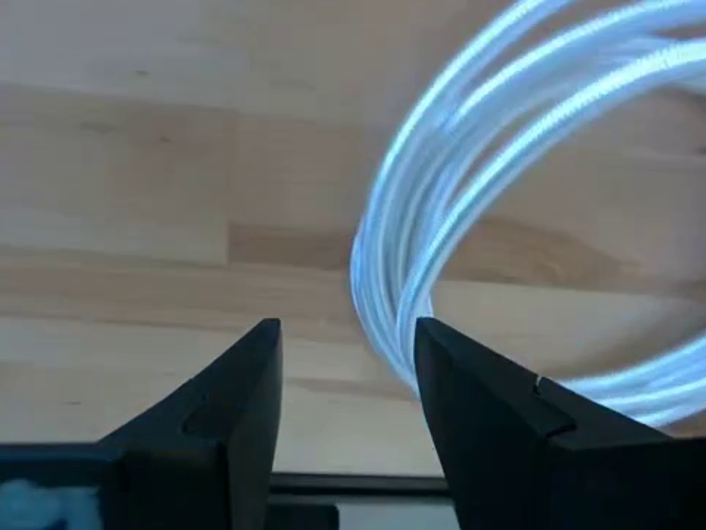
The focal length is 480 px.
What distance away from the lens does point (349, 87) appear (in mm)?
139

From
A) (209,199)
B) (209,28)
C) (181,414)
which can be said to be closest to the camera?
(181,414)

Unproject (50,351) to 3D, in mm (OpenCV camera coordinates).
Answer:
(-110, 31, 165)

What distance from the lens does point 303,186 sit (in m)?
0.152

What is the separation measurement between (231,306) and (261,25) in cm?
9.0

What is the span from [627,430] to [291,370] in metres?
0.133

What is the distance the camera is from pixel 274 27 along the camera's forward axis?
128 millimetres

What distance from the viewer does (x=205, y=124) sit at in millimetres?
138

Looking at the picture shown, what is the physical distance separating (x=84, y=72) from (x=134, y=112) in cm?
1.6

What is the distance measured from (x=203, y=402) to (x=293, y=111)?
9.8cm

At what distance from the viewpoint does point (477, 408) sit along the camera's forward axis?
8.1 centimetres

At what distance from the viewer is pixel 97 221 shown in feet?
0.478

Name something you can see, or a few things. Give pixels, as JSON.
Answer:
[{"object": "white coil", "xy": [383, 318]}]

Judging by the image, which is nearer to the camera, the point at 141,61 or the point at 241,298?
the point at 141,61

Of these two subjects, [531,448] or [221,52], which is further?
[221,52]

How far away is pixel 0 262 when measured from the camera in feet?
0.481

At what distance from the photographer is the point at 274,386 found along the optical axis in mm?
87

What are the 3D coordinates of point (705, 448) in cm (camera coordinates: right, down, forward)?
(3.1, 1.6, 4.4)
